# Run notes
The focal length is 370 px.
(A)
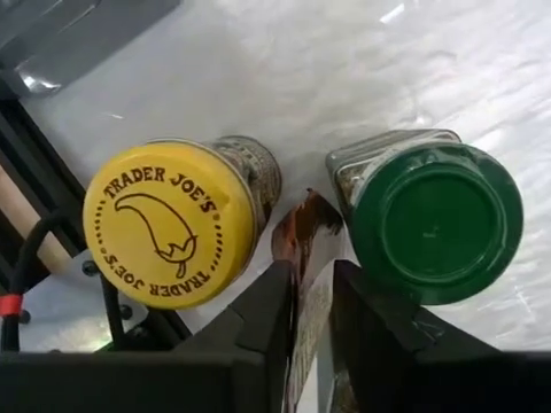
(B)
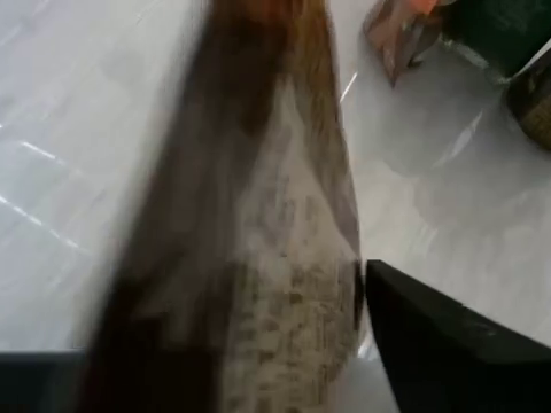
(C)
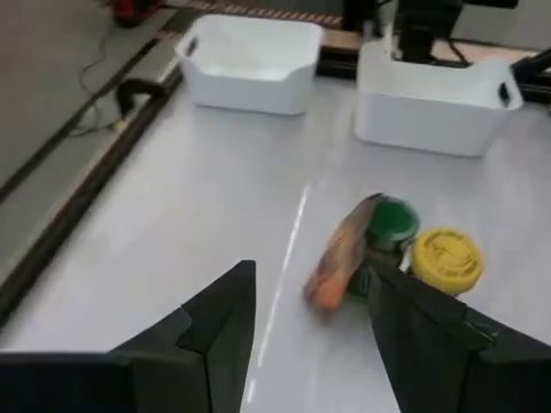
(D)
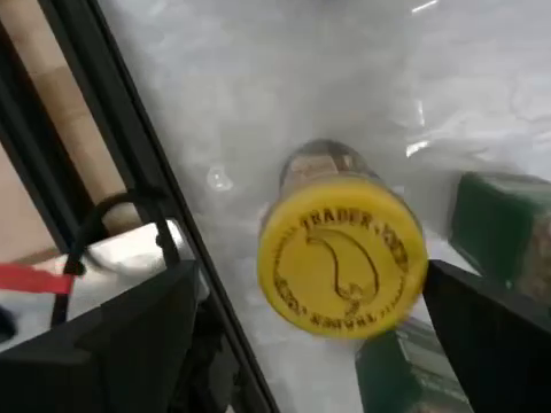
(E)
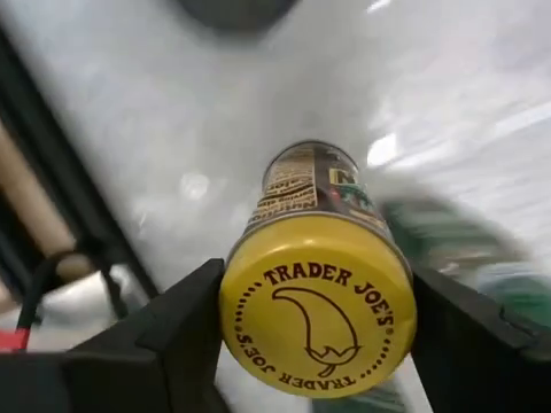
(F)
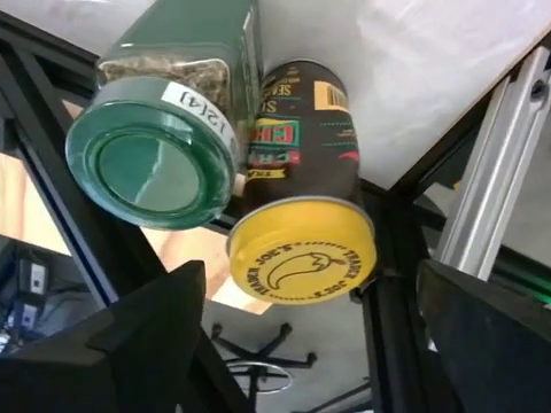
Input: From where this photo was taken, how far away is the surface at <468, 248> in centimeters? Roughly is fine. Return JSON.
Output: {"result_cm": 17}
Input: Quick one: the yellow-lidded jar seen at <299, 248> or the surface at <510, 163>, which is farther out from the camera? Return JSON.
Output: {"result": "surface at <510, 163>"}
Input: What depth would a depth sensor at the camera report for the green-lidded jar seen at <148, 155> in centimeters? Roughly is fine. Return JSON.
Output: {"result_cm": 10}
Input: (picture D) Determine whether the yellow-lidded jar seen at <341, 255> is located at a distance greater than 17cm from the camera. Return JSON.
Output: {"result": false}
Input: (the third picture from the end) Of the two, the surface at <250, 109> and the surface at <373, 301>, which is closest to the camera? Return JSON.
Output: {"result": "surface at <373, 301>"}
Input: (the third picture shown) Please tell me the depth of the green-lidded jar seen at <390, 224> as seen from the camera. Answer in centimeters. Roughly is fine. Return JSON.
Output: {"result_cm": 28}
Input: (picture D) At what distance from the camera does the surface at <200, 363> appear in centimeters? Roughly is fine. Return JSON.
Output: {"result_cm": 19}
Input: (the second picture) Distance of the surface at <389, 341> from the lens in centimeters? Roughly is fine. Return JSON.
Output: {"result_cm": 8}
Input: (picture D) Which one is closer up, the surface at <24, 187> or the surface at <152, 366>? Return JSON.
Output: {"result": "surface at <152, 366>"}
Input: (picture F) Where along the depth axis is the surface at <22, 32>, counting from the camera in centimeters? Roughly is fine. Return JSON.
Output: {"result_cm": 18}
